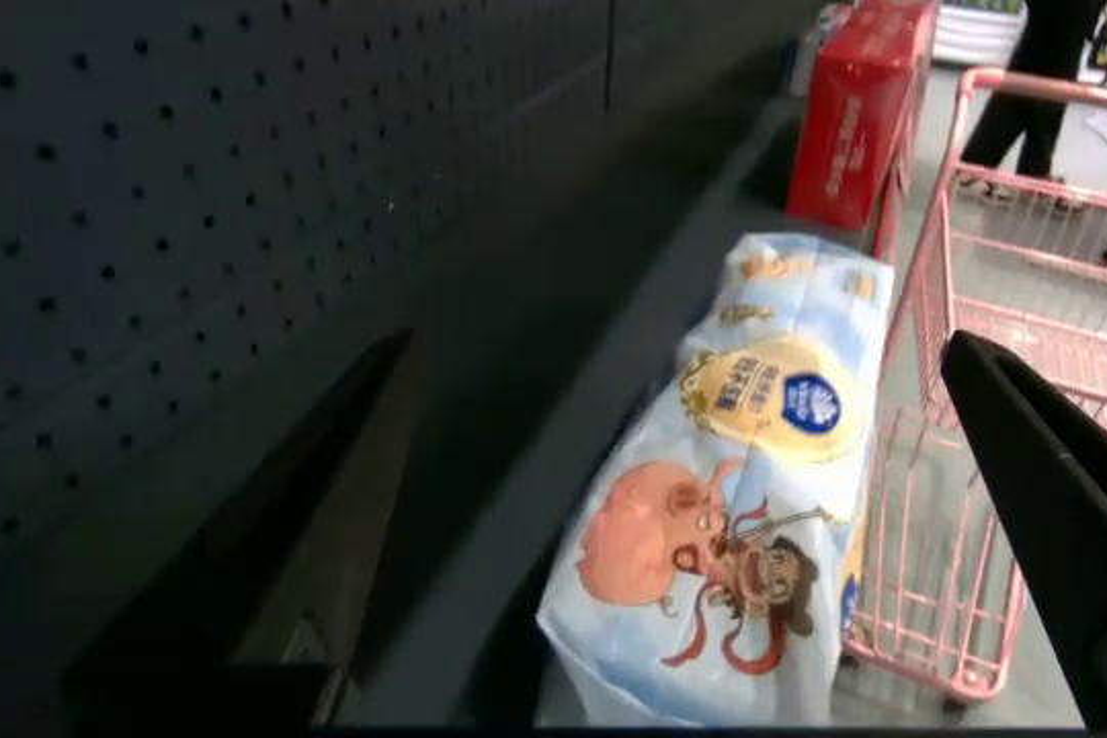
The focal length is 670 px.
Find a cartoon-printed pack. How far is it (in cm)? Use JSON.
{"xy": [691, 616], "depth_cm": 16.5}
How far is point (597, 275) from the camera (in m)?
0.463
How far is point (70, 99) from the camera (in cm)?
26.4
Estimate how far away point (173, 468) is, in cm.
31.3
